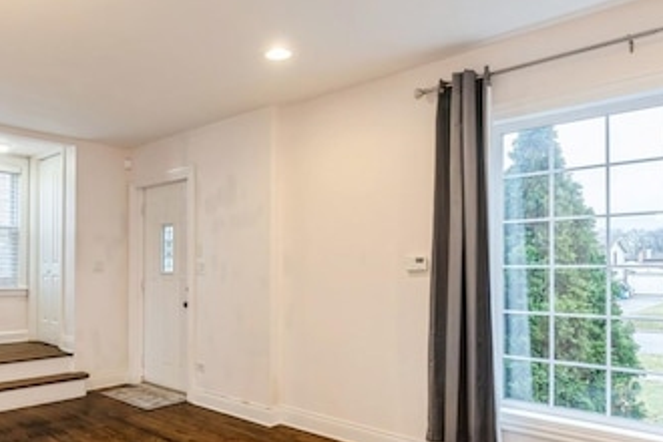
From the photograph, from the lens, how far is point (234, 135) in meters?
4.77

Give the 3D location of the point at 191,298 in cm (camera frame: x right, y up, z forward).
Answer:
(-134, -73, 493)

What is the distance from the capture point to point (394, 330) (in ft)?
12.5

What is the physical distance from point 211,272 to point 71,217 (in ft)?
5.53

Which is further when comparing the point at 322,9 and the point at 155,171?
the point at 155,171

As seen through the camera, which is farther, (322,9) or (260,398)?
(260,398)

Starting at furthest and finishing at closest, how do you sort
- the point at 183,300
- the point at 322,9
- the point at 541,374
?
1. the point at 183,300
2. the point at 541,374
3. the point at 322,9

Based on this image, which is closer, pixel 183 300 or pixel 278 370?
pixel 278 370

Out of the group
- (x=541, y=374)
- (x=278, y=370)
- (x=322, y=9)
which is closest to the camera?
(x=322, y=9)

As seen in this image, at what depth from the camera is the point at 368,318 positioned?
394cm

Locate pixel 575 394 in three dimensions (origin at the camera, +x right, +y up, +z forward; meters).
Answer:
(1.33, -1.00, 3.34)

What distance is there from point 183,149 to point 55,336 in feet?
8.35

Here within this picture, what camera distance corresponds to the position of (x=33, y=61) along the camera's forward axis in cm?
324

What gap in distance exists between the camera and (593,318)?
3.33 meters

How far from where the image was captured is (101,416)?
13.8 ft

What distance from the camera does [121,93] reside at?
13.0 ft

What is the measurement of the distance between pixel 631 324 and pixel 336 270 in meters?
1.79

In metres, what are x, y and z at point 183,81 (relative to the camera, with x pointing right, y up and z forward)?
(-1.07, 0.99, 3.81)

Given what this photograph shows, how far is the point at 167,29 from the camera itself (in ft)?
9.78

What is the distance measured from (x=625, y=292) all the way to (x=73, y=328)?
15.1ft

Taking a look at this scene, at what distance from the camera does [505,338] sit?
3543 millimetres

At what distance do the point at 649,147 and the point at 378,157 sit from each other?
150 cm

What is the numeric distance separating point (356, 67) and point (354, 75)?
15cm
